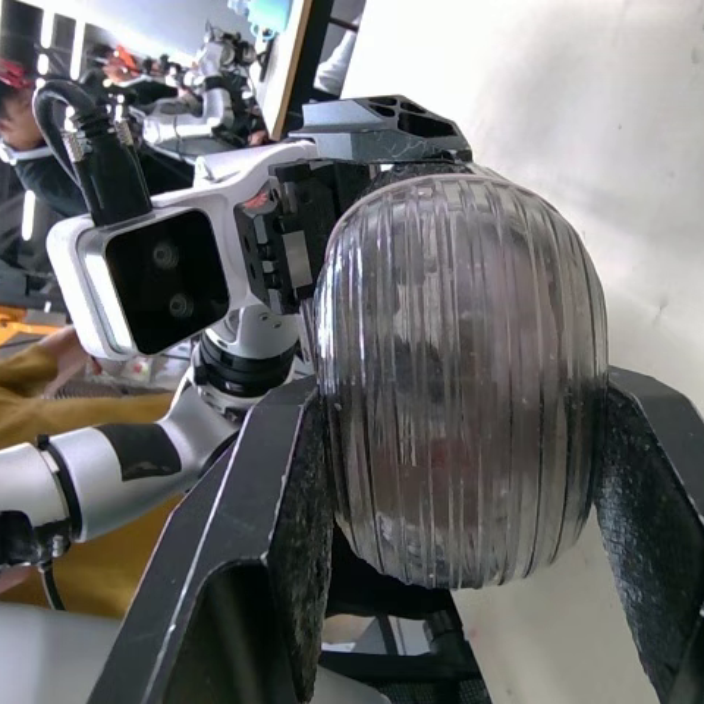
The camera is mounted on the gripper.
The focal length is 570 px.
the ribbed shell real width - 1.6 inches
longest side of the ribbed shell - 2.5 inches
